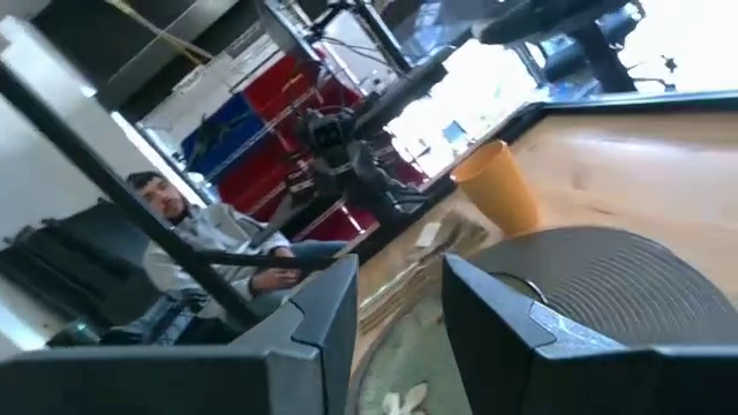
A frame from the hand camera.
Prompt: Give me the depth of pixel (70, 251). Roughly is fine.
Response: approximately 2497 millimeters

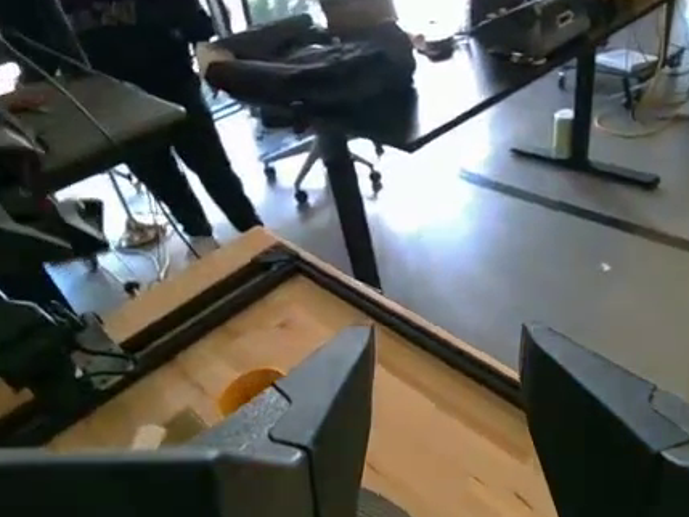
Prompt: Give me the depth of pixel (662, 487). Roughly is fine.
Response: approximately 55 millimeters

